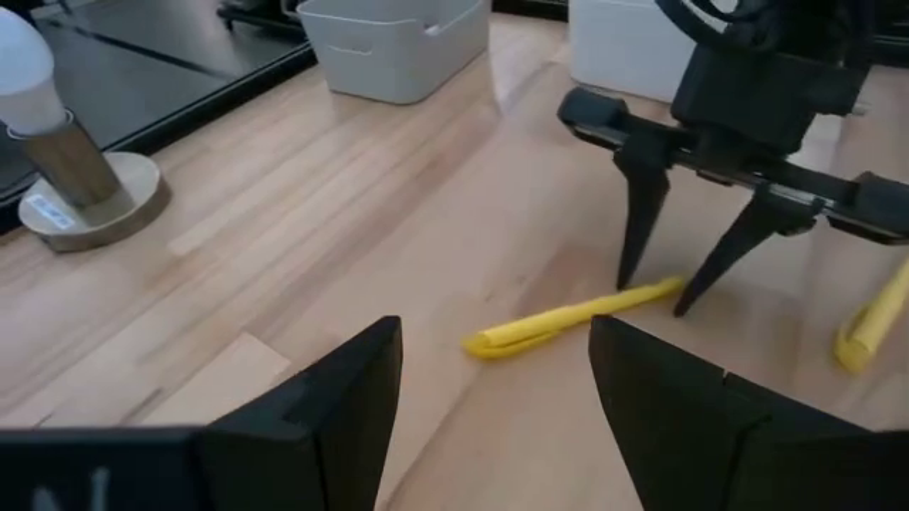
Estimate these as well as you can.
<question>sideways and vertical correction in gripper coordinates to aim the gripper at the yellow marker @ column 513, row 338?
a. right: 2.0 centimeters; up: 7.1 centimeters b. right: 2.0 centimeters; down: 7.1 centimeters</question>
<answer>b</answer>
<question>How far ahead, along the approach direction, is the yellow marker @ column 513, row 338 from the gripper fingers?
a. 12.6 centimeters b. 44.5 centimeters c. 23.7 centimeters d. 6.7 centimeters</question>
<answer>a</answer>
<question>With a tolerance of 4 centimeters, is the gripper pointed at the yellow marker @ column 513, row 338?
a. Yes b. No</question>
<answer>b</answer>
